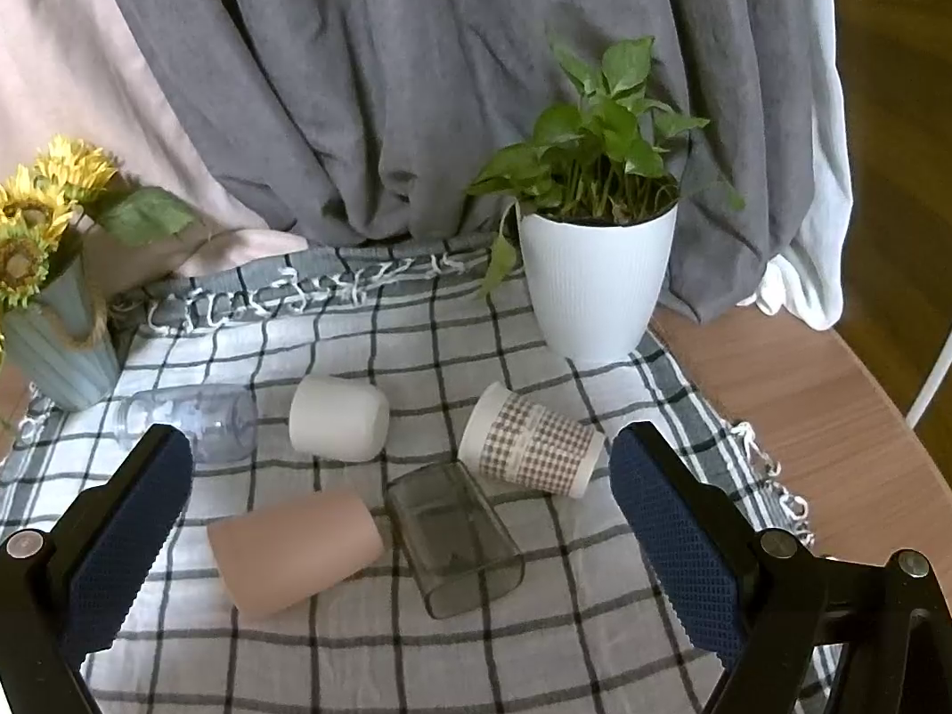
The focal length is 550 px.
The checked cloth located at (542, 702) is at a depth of 244 mm.
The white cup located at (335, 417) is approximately 76 mm in width.
